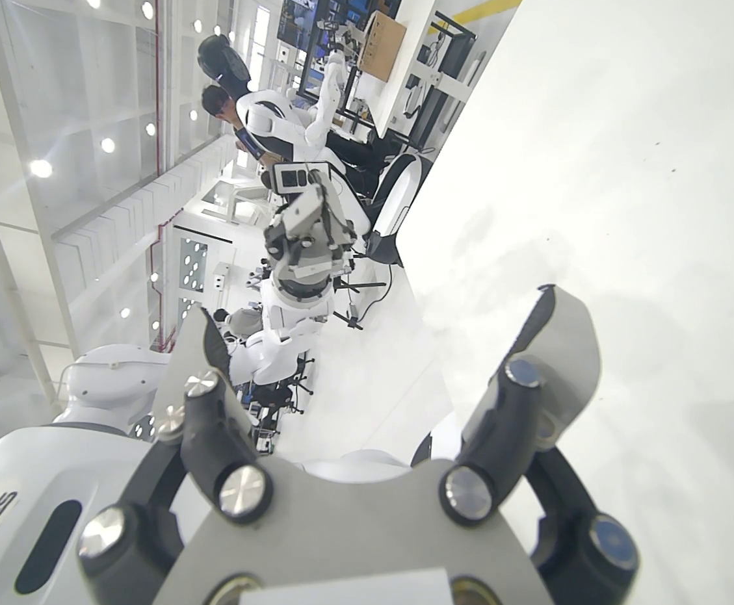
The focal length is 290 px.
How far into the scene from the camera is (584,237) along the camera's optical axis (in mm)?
230

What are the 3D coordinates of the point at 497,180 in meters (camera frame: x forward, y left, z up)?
(0.351, -0.167, 0.156)

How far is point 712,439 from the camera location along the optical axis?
0.144 m

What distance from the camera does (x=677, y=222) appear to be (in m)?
0.173

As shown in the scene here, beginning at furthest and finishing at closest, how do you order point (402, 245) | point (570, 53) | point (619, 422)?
point (402, 245)
point (570, 53)
point (619, 422)

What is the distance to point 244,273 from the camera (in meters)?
4.957

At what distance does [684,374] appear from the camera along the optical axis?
16.0cm

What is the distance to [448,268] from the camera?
432 mm

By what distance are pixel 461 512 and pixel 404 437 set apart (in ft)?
5.761

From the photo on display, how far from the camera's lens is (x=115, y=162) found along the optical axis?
409.4 cm

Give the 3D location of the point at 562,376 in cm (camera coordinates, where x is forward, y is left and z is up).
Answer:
(7.6, -5.3, -2.0)

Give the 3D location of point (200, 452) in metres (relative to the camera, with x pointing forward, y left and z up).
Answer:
(0.071, 0.038, -0.034)

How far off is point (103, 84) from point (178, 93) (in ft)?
3.400

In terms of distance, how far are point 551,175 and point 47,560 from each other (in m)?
0.599

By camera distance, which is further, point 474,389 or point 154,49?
point 154,49

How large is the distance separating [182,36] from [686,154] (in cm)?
636.2

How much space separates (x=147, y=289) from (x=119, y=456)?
5.777 m

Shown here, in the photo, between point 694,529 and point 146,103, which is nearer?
point 694,529

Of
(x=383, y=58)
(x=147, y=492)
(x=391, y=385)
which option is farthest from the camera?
(x=391, y=385)

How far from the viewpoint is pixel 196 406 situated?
78 millimetres

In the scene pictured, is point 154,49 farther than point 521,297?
Yes

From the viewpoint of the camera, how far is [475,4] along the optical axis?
1.922 meters

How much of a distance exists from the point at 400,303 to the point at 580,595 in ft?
6.534
